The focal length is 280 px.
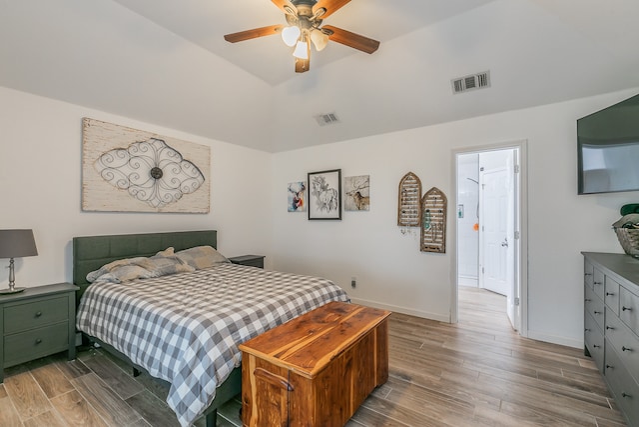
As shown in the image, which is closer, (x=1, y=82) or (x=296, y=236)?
(x=1, y=82)

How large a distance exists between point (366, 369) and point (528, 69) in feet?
9.71

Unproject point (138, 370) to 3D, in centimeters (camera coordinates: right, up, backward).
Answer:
(-139, -121, -219)

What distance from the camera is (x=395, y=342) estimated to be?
9.66 ft

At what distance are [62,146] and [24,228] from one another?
840mm

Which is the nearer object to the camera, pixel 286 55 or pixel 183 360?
pixel 183 360

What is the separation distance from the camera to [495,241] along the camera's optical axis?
4879 mm

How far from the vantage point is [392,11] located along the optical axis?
234cm

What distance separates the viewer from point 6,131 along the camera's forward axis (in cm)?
251

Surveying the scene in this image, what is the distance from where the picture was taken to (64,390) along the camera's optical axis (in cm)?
213

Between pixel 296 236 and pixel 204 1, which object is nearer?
pixel 204 1

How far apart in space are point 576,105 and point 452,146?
3.76ft

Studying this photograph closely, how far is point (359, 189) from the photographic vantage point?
163 inches

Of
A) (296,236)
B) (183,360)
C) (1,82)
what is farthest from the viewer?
(296,236)

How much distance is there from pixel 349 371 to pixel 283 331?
483 mm

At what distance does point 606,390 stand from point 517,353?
0.64 m

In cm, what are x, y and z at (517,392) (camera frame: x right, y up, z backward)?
(146, -132, -210)

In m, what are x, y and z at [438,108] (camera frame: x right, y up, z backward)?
(1.39, 1.22, -3.31)

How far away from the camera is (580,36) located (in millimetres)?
2287

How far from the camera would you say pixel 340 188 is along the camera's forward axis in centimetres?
431

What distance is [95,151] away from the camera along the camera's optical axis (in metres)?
2.99

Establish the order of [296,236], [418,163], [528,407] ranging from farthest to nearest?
[296,236] → [418,163] → [528,407]

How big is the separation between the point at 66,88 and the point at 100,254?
1632 mm
